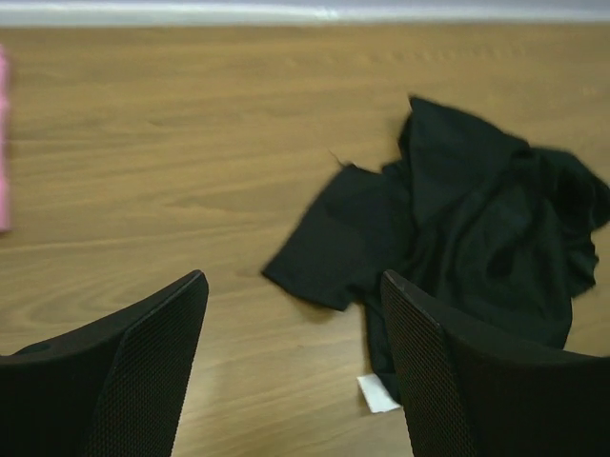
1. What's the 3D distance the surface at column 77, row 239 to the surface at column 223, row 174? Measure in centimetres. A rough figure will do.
Approx. 13 cm
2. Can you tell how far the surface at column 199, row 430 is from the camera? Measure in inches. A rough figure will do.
Approx. 10 in
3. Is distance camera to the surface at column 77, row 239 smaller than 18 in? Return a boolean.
True
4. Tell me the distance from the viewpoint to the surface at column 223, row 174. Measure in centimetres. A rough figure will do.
Approx. 35 cm
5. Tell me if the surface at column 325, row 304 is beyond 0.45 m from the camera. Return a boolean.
False
